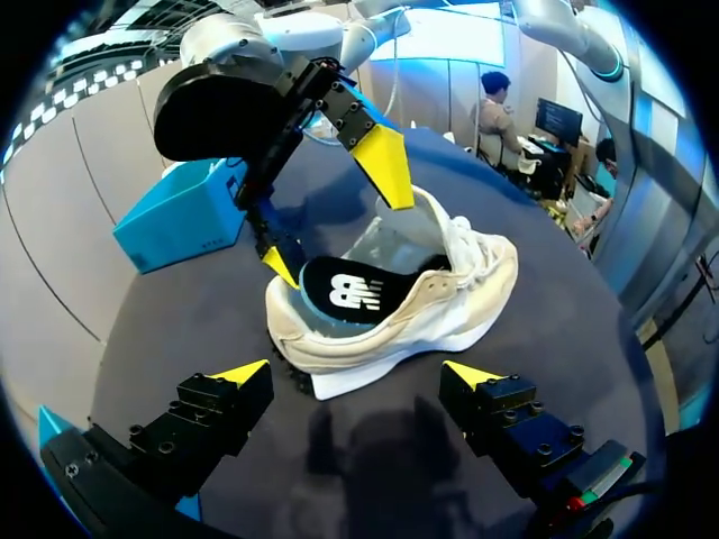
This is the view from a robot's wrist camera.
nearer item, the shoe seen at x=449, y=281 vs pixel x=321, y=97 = pixel x=321, y=97
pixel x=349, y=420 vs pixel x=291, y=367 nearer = pixel x=349, y=420
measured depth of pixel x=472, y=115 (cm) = 152
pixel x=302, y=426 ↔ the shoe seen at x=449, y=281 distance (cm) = 19
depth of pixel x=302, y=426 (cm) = 19
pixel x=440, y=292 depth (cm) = 16
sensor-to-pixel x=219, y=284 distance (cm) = 34
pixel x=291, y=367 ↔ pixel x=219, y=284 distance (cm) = 20
